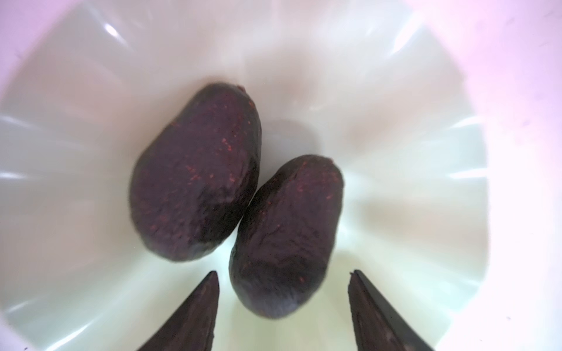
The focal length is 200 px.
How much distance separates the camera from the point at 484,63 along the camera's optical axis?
0.155 meters

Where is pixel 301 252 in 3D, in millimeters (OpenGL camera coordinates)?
(9, -37, -97)

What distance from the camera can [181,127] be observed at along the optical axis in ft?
0.310

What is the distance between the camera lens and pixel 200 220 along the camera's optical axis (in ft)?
0.306

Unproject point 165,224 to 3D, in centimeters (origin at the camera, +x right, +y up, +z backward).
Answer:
(-5.4, -2.3, -9.1)

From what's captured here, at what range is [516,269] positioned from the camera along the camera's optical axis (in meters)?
0.178

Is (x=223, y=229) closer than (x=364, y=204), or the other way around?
(x=223, y=229)

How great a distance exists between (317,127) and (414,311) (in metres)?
0.125

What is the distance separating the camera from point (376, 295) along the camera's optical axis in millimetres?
76

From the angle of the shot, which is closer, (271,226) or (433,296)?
(271,226)

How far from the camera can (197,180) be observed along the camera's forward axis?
0.091 metres

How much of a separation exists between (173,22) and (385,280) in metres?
0.182

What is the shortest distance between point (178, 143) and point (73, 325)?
94mm

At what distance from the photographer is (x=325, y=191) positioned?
4.01 inches

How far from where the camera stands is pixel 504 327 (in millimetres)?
184

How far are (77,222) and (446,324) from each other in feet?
0.669

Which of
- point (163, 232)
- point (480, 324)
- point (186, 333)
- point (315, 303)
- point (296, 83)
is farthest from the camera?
point (480, 324)

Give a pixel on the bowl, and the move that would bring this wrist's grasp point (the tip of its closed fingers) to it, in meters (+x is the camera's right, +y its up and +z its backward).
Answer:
(76,182), offset (-0.097, 0.046, 0.001)
